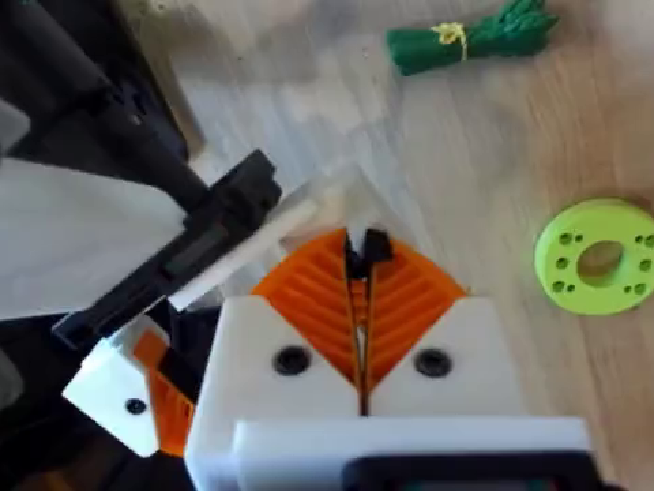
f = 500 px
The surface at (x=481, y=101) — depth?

roughly 33.7 centimeters

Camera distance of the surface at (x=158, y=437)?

roughly 25.0 centimeters

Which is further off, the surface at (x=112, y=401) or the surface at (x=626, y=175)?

the surface at (x=626, y=175)

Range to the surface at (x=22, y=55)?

roughly 18.1 centimeters

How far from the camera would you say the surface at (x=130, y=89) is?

roughly 35.6 centimeters

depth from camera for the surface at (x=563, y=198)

roughly 35.5 centimeters

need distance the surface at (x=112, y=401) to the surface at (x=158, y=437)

roughly 2.8 centimeters

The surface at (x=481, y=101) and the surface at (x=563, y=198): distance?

roughly 9.4 centimeters

